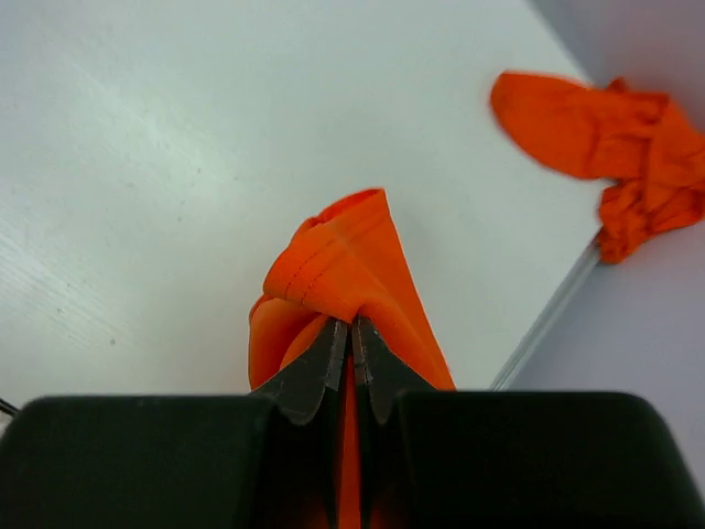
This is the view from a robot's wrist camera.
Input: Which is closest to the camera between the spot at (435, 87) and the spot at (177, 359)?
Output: The spot at (177, 359) is closer.
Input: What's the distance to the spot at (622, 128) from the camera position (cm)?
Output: 56.7 cm from the camera.
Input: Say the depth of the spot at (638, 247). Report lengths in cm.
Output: It's about 60.4 cm away.
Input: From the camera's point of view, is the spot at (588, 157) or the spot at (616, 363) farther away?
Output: Probably the spot at (588, 157).
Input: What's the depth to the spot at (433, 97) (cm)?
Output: Roughly 53.9 cm from the viewpoint.
